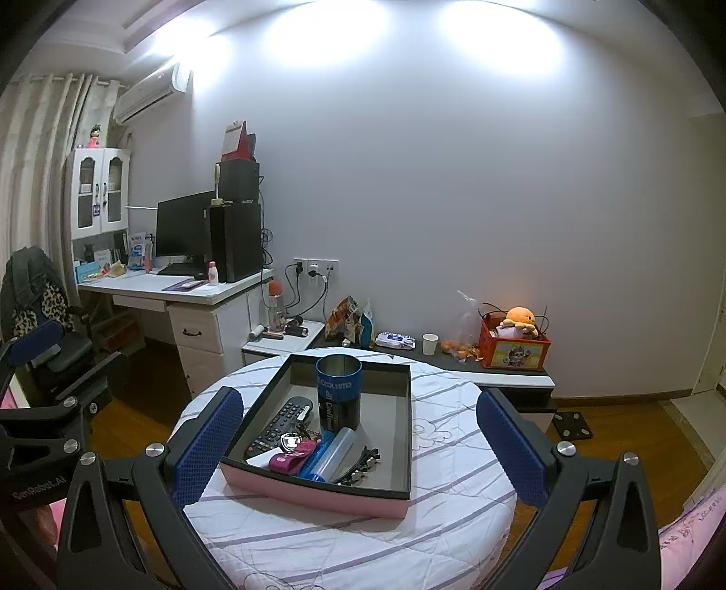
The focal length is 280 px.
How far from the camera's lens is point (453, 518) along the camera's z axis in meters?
0.26

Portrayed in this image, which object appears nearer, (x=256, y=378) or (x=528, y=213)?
(x=256, y=378)

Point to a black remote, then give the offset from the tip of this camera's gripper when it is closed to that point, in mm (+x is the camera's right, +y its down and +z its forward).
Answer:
(279, 427), offset (-125, 147, 274)

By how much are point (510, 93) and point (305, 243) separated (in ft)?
4.63

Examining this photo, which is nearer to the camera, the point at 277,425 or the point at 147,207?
the point at 277,425

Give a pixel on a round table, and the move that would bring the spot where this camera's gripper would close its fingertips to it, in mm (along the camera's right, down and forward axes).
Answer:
(454, 499), offset (126, 210, 161)

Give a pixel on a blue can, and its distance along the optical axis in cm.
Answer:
(339, 392), 38.2 cm

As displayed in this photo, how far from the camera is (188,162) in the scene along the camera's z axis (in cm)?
142.7

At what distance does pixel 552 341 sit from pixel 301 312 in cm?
145.6

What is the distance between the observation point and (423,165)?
119.6 cm

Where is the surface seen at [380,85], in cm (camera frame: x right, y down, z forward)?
(11.6, -116.1, 109.1)

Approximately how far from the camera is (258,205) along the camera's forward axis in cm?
134.4

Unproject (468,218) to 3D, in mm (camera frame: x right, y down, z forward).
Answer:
(532, -449, 1229)

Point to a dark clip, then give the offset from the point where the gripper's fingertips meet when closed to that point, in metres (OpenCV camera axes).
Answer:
[361,467], offset (0.004, 0.176, 0.210)

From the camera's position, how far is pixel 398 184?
1.25 metres

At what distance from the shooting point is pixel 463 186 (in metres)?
1.19

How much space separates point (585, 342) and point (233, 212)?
6.693 ft

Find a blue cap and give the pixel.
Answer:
(318, 478)

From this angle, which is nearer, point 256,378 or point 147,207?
point 256,378

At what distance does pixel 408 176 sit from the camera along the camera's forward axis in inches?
48.40

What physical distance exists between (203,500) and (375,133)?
58.51 inches

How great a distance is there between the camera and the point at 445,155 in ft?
3.79
